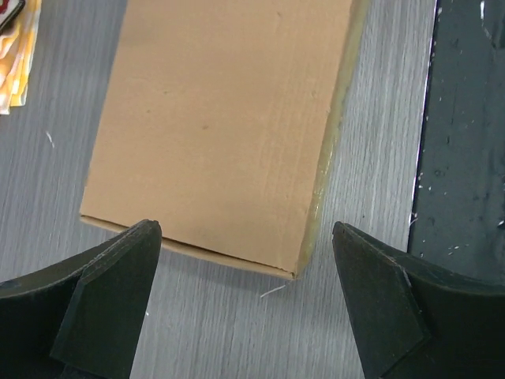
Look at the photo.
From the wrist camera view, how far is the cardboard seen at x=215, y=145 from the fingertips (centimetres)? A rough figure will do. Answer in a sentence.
The gap from the gripper tips to the cardboard seen at x=215, y=145 is around 9 centimetres.
